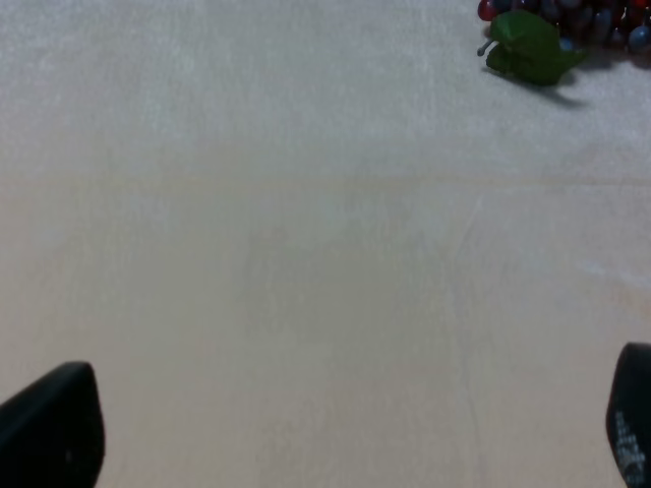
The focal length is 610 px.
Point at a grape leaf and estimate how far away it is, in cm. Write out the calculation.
Position in the image: (531, 49)
Edges: (490, 32), (571, 67)
Apparent size = √((571 - 490)² + (67 - 32)²) = 88 px
True size ≈ 6.5 cm
Depth = focal length · true size / apparent size = 610 · 6.5 / 88 = 45.1 cm
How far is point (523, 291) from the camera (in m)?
0.37
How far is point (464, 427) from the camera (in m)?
0.32
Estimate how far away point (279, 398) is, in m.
0.33
